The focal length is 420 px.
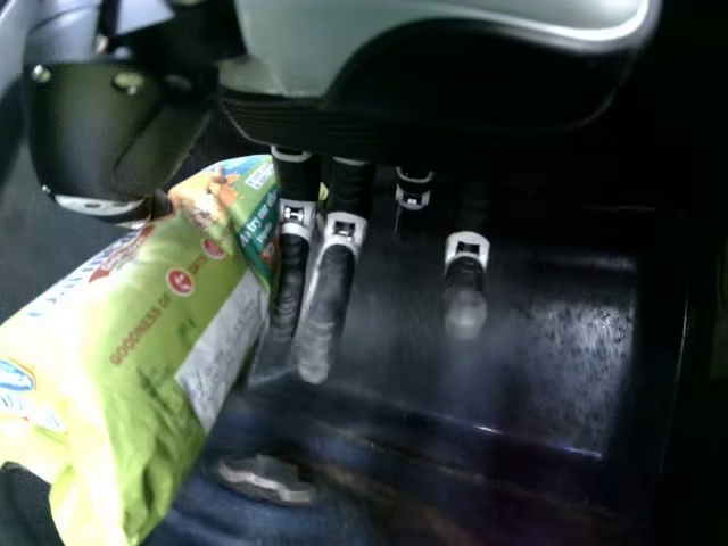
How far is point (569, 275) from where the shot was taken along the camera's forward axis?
28.7 centimetres

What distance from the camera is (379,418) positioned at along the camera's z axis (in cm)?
30.5

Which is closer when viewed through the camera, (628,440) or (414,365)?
(628,440)

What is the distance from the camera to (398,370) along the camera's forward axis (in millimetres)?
323

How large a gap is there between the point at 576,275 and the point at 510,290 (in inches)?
2.01

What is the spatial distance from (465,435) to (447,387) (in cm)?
4.0

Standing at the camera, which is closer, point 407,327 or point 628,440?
point 628,440

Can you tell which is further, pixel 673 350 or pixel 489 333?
pixel 489 333

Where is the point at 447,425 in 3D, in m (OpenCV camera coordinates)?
(0.050, 0.135, 0.294)

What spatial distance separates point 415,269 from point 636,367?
186 millimetres

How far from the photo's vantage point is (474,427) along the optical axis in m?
0.287

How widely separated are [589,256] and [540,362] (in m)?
0.085

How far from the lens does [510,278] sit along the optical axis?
306mm

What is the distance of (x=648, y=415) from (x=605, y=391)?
0.038 m

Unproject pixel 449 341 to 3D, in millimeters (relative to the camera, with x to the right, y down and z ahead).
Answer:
(53, 73, 314)

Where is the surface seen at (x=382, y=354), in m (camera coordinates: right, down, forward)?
(0.002, 0.087, 0.331)

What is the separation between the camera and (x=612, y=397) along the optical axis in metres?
0.253

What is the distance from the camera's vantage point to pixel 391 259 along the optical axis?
1.130 feet

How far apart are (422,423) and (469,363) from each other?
0.191ft

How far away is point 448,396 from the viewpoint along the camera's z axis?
302 mm

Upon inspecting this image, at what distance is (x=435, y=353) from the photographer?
12.43 inches
